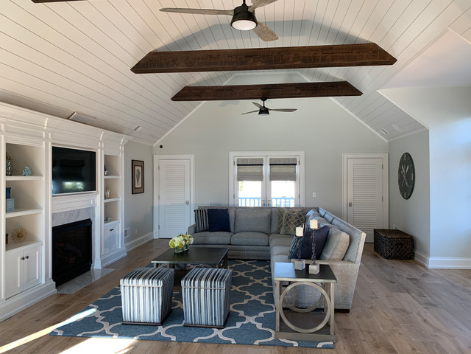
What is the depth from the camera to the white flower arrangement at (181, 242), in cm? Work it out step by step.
Edge pixels: (168, 244), (193, 238)
True size parallel to the image plane ~ 35.0 cm
Apparent size = sqrt((193 - 168)**2 + (244 - 238)**2) = 26 px
Focal length ~ 320 px
Depth = focal length * true size / apparent size = 320 * 35.0 / 26 = 430.8 cm
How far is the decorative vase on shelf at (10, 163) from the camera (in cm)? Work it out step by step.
Edge pixels: (8, 154), (8, 175)
True size parallel to the image plane ~ 24.9 cm
Apparent size = 175 - 154 = 21 px
Depth = focal length * true size / apparent size = 320 * 24.9 / 21 = 379.4 cm
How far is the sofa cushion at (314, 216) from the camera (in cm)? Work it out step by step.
Edge pixels: (309, 209), (319, 225)
True size parallel to the image plane ~ 32.3 cm
Apparent size = sqrt((319 - 309)**2 + (225 - 209)**2) = 19 px
Depth = focal length * true size / apparent size = 320 * 32.3 / 19 = 544.0 cm
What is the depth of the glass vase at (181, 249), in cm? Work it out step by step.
Edge pixels: (173, 249), (190, 245)
True size parallel to the image plane ~ 25.2 cm
Apparent size = sqrt((190 - 173)**2 + (249 - 245)**2) = 17 px
Depth = focal length * true size / apparent size = 320 * 25.2 / 17 = 474.4 cm
